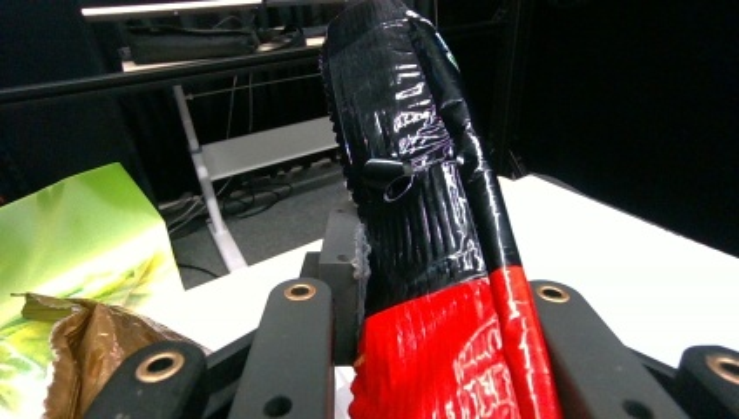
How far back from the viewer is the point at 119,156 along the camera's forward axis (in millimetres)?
1133

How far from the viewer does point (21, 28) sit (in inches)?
39.07

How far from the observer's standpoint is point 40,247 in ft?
0.358

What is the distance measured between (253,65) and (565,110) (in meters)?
1.020

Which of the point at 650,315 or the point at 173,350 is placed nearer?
the point at 173,350

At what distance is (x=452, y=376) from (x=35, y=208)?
12.1cm

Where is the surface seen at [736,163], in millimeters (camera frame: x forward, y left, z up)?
(938, -916, 116)

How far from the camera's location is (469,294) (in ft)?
0.247

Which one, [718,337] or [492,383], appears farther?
[718,337]

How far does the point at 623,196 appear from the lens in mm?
1210

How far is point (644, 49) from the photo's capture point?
1.032 meters

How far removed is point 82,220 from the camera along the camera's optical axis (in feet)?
0.421

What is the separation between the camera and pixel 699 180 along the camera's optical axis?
1.014m

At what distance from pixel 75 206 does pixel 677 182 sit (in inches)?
53.15

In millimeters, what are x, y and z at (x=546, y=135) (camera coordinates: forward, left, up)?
(1384, -650, 273)

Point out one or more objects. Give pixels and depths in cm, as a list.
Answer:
- black-and-red packet [427, 262]: 8.2 cm

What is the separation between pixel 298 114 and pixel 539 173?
3.575 ft

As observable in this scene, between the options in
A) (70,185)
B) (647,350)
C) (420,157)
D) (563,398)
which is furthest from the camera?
(647,350)
